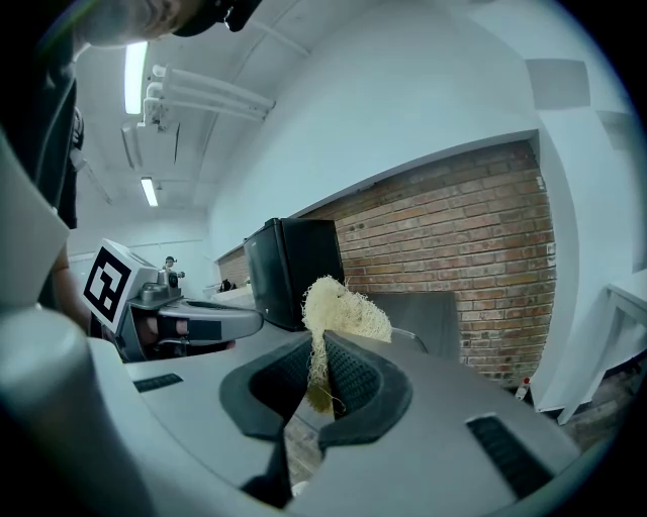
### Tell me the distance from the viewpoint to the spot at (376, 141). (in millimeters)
680 millimeters

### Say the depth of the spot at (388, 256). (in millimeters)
869 millimeters

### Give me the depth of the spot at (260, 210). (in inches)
61.0 inches

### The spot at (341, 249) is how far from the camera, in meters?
1.095 meters

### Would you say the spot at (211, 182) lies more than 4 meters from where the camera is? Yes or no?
no

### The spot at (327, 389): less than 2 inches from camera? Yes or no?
no

